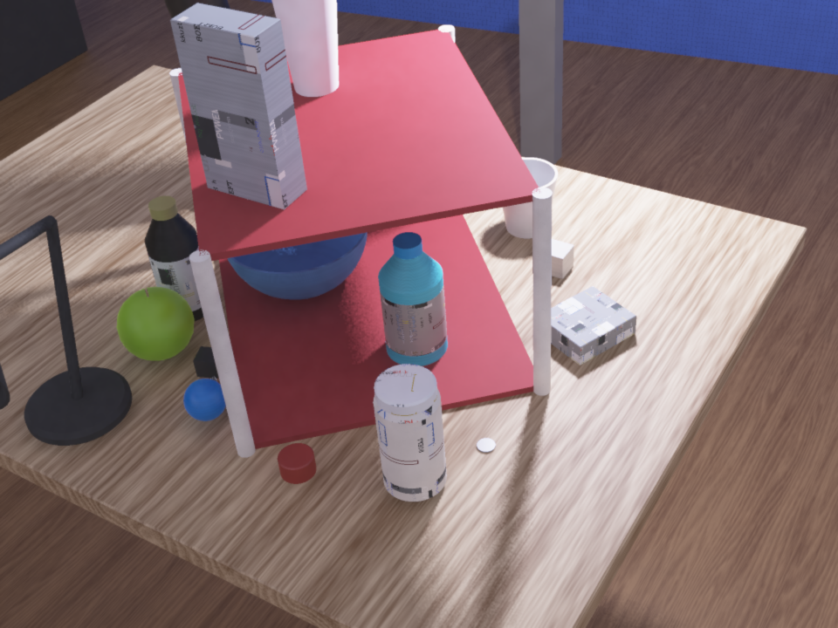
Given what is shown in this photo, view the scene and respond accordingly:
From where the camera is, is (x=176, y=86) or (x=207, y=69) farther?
(x=176, y=86)

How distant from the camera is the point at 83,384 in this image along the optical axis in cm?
119.5

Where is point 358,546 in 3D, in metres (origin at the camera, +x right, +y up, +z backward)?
(-0.056, -0.214, -1.020)

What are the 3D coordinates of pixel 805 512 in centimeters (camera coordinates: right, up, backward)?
(70.3, -36.2, -202.2)

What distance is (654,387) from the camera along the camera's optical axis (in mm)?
1156

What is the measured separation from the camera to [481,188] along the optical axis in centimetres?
102.3

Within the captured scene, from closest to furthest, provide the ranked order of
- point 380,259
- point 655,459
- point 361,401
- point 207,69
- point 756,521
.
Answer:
point 207,69, point 655,459, point 361,401, point 380,259, point 756,521

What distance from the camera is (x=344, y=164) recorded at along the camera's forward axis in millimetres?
1073

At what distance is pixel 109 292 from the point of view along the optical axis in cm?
135.0

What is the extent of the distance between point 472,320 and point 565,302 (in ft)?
0.34

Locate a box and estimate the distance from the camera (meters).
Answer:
(589,324), 1.200 meters

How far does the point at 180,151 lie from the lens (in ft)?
5.26

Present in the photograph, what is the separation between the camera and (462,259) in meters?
1.34

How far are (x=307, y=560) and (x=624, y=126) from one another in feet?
7.69

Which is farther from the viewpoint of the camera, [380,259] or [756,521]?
[756,521]

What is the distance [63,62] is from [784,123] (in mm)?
2293

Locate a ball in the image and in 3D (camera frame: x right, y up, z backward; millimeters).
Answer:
(204, 399), at (-219, -88, -1134)

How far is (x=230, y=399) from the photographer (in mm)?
1068

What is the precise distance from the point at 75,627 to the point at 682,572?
1.06m
